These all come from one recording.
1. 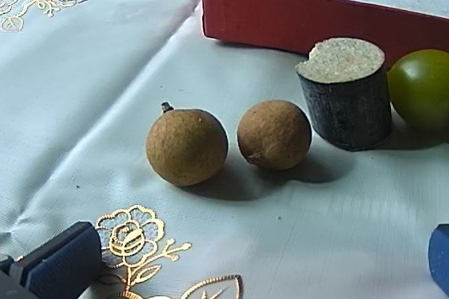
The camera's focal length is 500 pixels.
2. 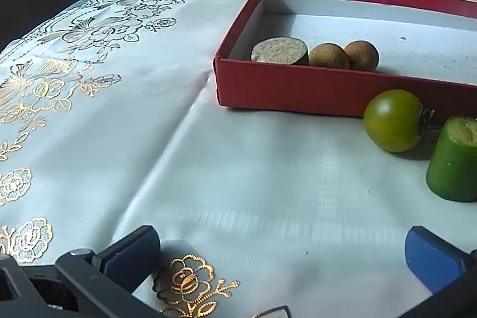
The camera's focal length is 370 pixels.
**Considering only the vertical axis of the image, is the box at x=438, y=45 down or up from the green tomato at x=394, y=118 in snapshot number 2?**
Up.

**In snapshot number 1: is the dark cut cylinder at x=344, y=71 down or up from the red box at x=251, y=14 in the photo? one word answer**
Down.

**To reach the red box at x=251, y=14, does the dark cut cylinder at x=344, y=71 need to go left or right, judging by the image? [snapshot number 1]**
Left.

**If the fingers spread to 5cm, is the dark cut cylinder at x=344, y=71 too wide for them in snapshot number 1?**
No.

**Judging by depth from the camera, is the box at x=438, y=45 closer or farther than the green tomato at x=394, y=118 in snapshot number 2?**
Farther.

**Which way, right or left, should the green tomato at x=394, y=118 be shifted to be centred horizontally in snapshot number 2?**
Left.

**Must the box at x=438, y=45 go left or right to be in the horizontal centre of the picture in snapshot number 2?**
Left.

